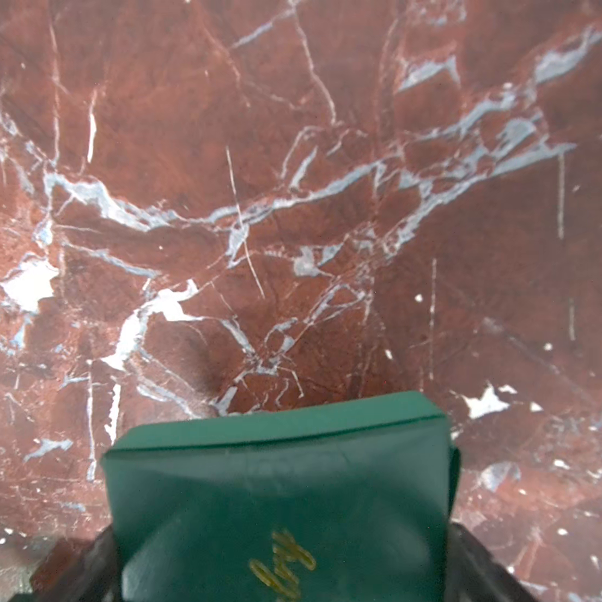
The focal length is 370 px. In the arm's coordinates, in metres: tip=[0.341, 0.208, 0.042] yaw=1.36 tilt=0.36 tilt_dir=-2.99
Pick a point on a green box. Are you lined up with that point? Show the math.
Green box: at (281, 516)
Where the gripper would land: (285, 538)
Gap right in the picture ≈ 0.000 m
Gap up in the picture ≈ 0.012 m
Picture right, in the arm's axes = (cos(yaw), sin(yaw)) = (cos(1.36), sin(1.36)) = (0.209, 0.978)
Picture up, in the arm's axes = (-sin(yaw), cos(yaw)) = (-0.978, 0.209)
Move = gap right × picture right + gap up × picture up = 0.000 × (0.209, 0.978) + 0.012 × (-0.978, 0.209) = (-0.012, 0.003) m
Goal = tip + move = (0.341, 0.208) + (-0.012, 0.003) = (0.329, 0.211) m
Length of the move = √((-0.012)² + 0.003²) = 0.012 m
Lined up (within 0.02 m)? 0.012 < 0.02, so yes
